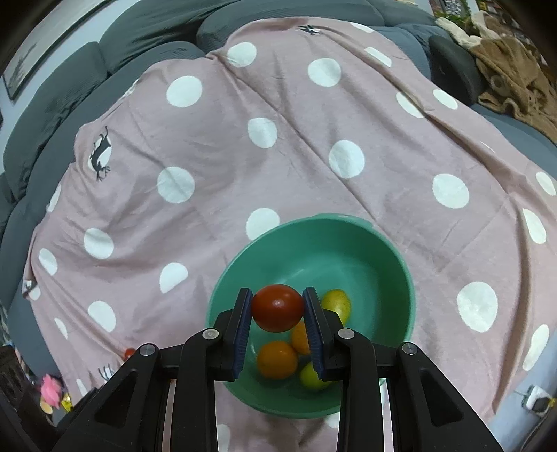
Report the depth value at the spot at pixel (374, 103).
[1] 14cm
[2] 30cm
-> [2]
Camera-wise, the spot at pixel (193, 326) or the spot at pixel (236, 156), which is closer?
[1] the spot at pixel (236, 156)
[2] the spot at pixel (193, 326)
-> [2]
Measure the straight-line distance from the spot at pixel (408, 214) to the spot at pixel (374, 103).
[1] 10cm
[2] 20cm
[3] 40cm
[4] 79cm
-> [2]
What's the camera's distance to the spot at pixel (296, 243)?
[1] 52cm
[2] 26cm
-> [2]
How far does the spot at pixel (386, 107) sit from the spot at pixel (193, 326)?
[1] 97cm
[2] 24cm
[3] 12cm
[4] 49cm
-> [4]
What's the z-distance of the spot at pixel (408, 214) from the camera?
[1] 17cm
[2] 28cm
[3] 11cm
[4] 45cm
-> [2]
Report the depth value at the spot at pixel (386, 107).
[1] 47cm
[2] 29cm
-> [2]
